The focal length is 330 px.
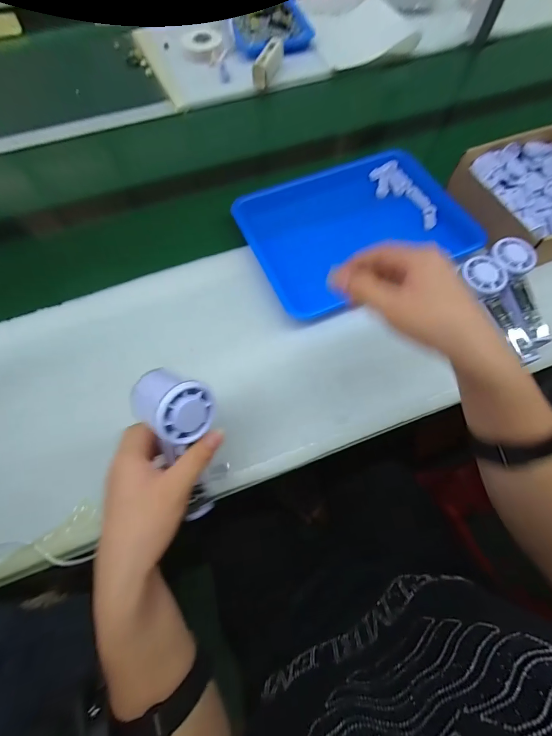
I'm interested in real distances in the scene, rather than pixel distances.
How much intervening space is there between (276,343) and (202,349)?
104 mm

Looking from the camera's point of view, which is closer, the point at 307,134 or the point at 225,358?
the point at 225,358

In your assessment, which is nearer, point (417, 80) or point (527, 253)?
point (527, 253)

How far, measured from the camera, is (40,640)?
448 mm

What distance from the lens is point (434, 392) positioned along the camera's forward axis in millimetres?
402

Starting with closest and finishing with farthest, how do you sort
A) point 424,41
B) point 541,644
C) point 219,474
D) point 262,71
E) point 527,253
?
point 541,644
point 219,474
point 527,253
point 262,71
point 424,41

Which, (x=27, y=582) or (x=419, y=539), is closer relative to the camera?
(x=27, y=582)

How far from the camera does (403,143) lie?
109.7 centimetres

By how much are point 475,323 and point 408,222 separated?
37.1 cm

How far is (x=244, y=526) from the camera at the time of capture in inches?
29.24

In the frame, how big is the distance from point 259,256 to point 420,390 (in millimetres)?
296

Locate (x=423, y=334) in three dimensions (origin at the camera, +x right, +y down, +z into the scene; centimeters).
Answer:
(12.2, -2.7, 27.0)

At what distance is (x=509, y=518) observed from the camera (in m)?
0.314

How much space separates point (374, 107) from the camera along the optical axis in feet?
2.901

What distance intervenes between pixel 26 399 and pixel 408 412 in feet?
1.632

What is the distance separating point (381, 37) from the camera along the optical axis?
0.847 m

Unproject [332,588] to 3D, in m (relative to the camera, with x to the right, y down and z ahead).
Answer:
(0.126, 0.496, 0.732)

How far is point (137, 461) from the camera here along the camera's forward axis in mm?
284

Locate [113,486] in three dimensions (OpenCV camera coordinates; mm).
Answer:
(-137, 100, 275)

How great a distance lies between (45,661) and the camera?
0.422 m

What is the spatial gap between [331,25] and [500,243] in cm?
79.6

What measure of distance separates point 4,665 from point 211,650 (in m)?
0.340

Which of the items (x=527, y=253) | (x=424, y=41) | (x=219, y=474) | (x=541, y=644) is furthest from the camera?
(x=424, y=41)
